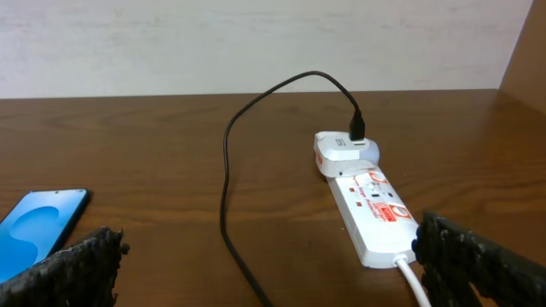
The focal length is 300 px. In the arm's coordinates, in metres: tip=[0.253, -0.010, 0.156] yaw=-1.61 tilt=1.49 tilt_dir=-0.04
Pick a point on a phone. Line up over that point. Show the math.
Phone: at (30, 229)
Spot straight below the gripper: below the picture
Offset right in the picture ≈ -0.234 m
Offset up in the picture ≈ 0.153 m
Picture right, in the arm's axes = (cos(yaw), sin(yaw)) = (cos(-1.61), sin(-1.61)) = (-0.039, -0.999)
Picture up, in the arm's axes = (-sin(yaw), cos(yaw)) = (0.999, -0.039)
Move = offset right · picture right + offset up · picture up = -0.234 · (-0.039, -0.999) + 0.153 · (0.999, -0.039) = (0.162, 0.228) m
New position = tip + move = (0.253, -0.010) + (0.162, 0.228) = (0.415, 0.218) m
Distance to move = √(0.162² + 0.228²) = 0.280 m
Lined up before moving (within 0.02 m)? 0.280 ≥ 0.02, so no
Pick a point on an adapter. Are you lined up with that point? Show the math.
Adapter: at (346, 151)
Spot straight below the gripper: below the picture
Offset right in the picture ≈ 0.097 m
Offset up in the picture ≈ 0.222 m
Picture right, in the arm's axes = (cos(yaw), sin(yaw)) = (cos(-1.61), sin(-1.61)) = (-0.039, -0.999)
Picture up, in the arm's axes = (-sin(yaw), cos(yaw)) = (0.999, -0.039)
Move = offset right · picture right + offset up · picture up = 0.097 · (-0.039, -0.999) + 0.222 · (0.999, -0.039) = (0.218, -0.106) m
New position = tip + move = (0.253, -0.010) + (0.218, -0.106) = (0.471, -0.116) m
Distance to move = √(0.218² + (-0.106)²) = 0.242 m
Lined up (within 0.02 m)? 0.242 ≥ 0.02, so no
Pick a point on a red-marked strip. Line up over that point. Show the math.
Red-marked strip: at (377, 210)
Spot straight below the gripper: below the picture
Offset right in the picture ≈ 0.120 m
Offset up in the picture ≈ 0.163 m
Picture right, in the arm's axes = (cos(yaw), sin(yaw)) = (cos(-1.61), sin(-1.61)) = (-0.039, -0.999)
Picture up, in the arm's axes = (-sin(yaw), cos(yaw)) = (0.999, -0.039)
Move = offset right · picture right + offset up · picture up = 0.120 · (-0.039, -0.999) + 0.163 · (0.999, -0.039) = (0.158, -0.126) m
New position = tip + move = (0.253, -0.010) + (0.158, -0.126) = (0.411, -0.136) m
Distance to move = √(0.158² + (-0.126)²) = 0.202 m
Lined up before moving (within 0.02 m)? 0.202 ≥ 0.02, so no
